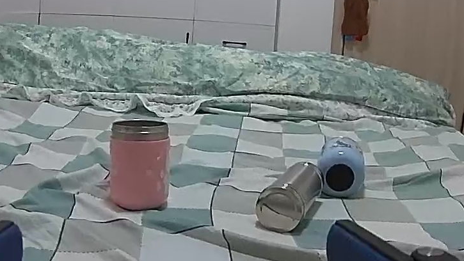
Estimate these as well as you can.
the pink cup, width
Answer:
About 0.073 m across.
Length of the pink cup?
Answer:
My estimate is 0.118 m.
